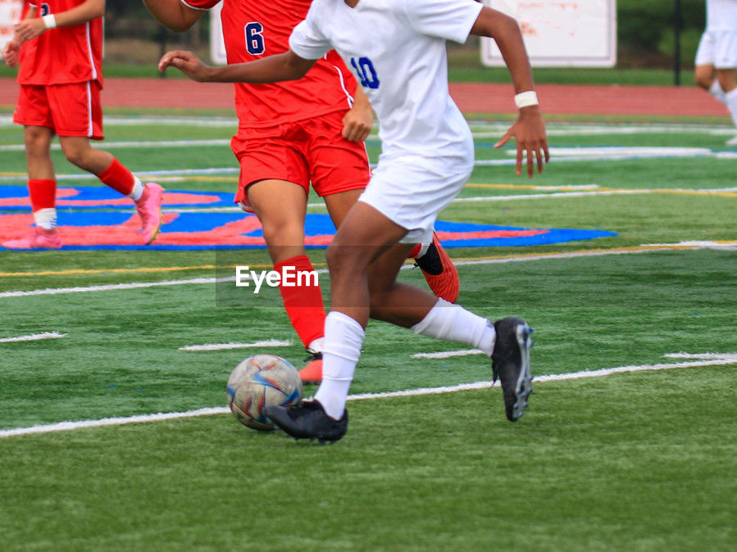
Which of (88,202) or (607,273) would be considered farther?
(88,202)

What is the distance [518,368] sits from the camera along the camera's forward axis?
10.3m

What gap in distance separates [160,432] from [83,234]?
410 inches

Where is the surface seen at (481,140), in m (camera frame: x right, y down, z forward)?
(1.32, -1.58, 38.12)

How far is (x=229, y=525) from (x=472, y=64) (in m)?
57.6

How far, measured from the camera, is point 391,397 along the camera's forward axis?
11141 millimetres

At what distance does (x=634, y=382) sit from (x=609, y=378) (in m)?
0.20

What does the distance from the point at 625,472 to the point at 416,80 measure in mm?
1740

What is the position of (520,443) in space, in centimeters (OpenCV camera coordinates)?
(45, 50, 970)

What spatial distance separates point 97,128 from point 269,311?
14.8 ft

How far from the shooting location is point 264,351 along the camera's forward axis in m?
12.9

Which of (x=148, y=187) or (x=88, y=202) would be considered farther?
(x=88, y=202)

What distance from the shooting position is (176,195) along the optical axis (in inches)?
1004

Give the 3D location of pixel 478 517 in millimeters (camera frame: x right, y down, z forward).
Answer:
(272, 597, 8093)

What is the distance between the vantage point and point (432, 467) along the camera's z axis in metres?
9.15

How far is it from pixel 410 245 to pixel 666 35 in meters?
54.6

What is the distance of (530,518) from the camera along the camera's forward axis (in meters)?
8.04

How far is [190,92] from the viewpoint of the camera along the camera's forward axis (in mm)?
62817

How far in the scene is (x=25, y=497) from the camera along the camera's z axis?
856 cm

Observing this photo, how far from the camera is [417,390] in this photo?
37.3 ft

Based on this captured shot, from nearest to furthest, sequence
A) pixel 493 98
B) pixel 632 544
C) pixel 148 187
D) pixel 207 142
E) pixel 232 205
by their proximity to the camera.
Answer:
pixel 632 544 < pixel 148 187 < pixel 232 205 < pixel 207 142 < pixel 493 98

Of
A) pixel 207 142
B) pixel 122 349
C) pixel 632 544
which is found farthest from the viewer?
pixel 207 142

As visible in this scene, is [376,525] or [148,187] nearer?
[376,525]
